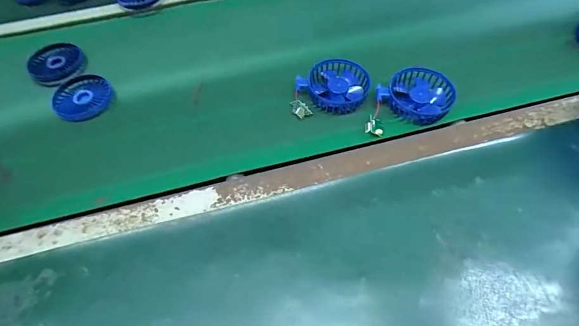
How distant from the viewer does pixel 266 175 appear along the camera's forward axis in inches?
18.03

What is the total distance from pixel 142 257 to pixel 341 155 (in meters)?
0.272

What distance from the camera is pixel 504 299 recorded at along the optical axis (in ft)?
1.271

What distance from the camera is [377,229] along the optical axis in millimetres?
422

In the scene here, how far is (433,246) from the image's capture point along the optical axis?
414 mm

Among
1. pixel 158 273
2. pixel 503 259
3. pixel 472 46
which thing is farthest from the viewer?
pixel 472 46

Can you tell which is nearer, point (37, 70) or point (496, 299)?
point (496, 299)

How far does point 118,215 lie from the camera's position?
41.7 cm

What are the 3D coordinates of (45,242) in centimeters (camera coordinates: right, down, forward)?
(-28.0, 9.1, 39.8)

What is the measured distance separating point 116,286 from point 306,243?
0.207 m

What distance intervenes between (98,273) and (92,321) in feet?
0.154

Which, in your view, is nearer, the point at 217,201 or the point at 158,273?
the point at 158,273

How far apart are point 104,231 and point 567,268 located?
1.696 feet

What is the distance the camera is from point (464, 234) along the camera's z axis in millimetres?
425

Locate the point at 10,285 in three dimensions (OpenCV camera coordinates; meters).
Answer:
(-0.295, 0.129, 0.365)

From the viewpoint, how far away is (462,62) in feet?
2.153

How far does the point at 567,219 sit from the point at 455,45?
372mm

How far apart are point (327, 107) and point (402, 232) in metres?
0.194

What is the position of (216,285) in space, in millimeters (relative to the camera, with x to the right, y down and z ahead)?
(-77, 130, 378)

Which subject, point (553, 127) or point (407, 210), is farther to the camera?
point (553, 127)

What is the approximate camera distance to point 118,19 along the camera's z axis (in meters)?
0.616

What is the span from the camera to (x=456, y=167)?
474mm

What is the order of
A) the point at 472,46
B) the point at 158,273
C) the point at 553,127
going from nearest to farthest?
1. the point at 158,273
2. the point at 553,127
3. the point at 472,46
